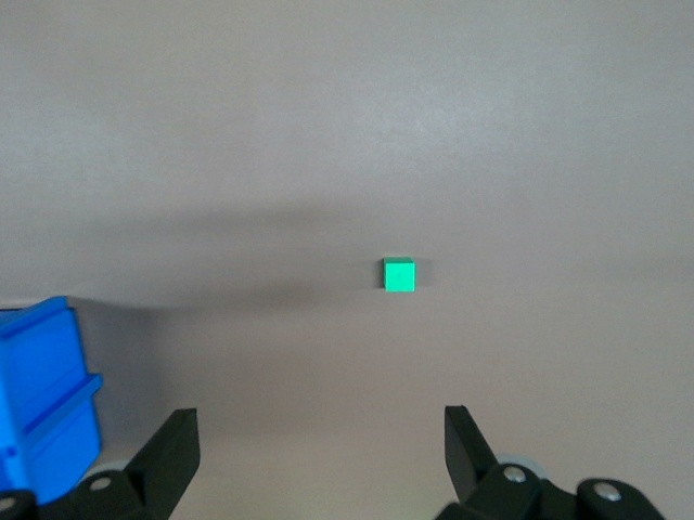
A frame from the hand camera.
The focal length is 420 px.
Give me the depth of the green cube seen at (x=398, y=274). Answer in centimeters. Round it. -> About 51 centimeters from the camera.
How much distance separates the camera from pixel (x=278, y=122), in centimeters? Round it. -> Close to 50 centimeters.
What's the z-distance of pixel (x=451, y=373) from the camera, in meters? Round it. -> About 0.57 meters.
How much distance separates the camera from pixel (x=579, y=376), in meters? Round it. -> Its depth is about 0.57 meters.
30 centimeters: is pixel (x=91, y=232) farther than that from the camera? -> yes
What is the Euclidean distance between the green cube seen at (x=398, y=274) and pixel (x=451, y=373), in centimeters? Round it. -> About 17 centimeters.
